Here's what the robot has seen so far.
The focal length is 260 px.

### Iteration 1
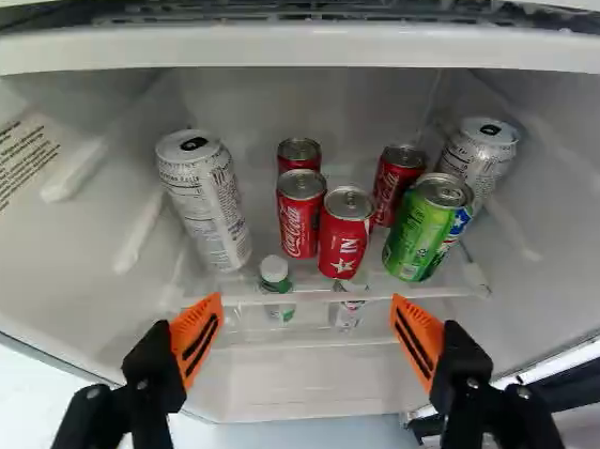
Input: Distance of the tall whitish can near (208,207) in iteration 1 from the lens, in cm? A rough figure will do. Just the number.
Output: 24

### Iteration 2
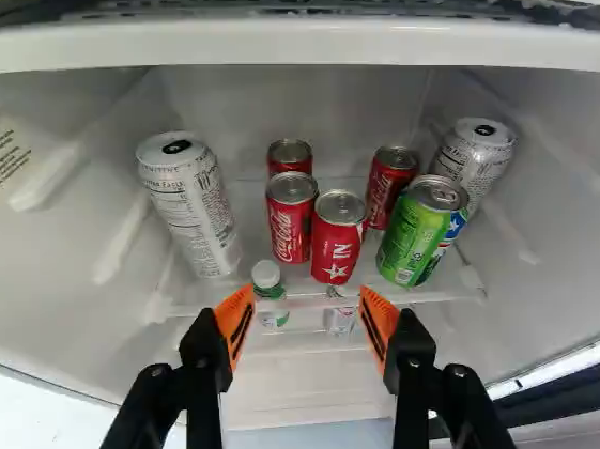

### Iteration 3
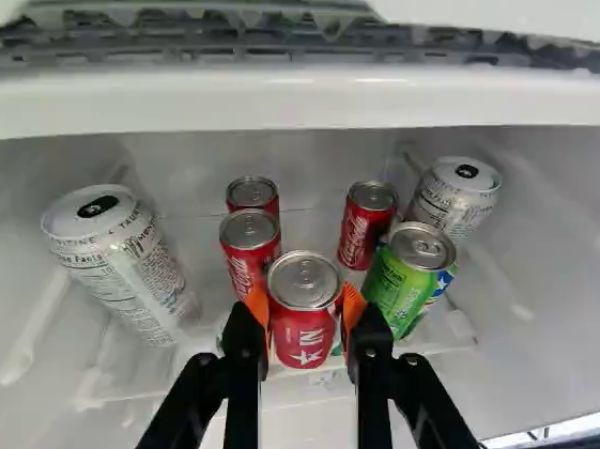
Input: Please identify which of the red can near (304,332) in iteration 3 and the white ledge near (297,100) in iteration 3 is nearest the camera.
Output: white ledge
